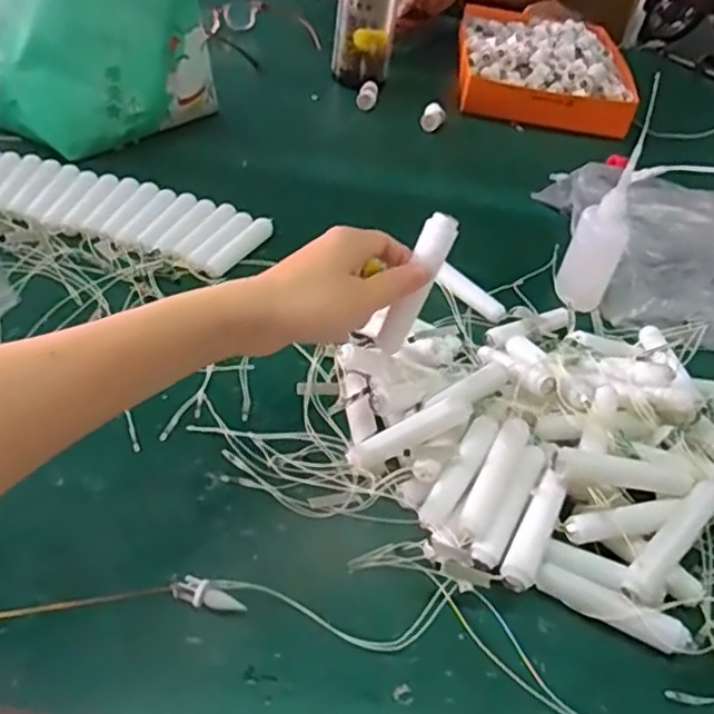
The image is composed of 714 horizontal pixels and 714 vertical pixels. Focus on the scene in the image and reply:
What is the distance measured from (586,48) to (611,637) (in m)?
0.833

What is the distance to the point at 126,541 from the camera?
1.382ft

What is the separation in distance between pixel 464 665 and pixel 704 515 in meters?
0.172

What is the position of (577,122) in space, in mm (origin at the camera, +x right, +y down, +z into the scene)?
(284, -301, 898)

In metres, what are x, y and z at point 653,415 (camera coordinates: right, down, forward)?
(0.209, 0.041, 0.487)

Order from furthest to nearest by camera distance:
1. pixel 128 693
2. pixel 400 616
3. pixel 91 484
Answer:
pixel 91 484 > pixel 400 616 > pixel 128 693

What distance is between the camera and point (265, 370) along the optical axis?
54.6 cm

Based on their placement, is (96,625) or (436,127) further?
(436,127)

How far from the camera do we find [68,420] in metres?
0.315

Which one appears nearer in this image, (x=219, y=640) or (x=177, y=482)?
(x=219, y=640)

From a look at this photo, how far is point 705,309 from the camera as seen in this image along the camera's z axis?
0.619 m

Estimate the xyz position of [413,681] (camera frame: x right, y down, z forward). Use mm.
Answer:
(30, 176, 373)

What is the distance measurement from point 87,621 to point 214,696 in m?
0.083

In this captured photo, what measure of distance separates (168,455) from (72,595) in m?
0.111

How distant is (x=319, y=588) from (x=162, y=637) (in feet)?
0.298

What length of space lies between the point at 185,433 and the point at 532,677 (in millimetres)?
272

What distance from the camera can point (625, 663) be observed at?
1.294 ft

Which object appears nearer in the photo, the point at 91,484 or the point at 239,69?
the point at 91,484

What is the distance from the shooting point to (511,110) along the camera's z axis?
920 millimetres

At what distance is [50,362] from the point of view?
0.303m

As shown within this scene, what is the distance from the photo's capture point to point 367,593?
1.340 feet

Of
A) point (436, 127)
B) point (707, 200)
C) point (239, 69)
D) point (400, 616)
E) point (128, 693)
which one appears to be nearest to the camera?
point (128, 693)

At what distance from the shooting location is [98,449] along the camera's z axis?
46.3cm
